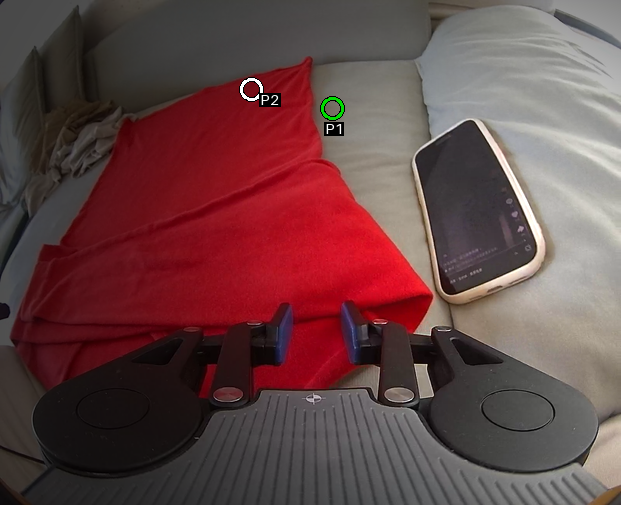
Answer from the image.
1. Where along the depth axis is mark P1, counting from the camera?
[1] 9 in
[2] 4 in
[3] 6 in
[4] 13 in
4
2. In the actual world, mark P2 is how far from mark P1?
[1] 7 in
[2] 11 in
1
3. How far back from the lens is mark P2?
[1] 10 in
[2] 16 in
2
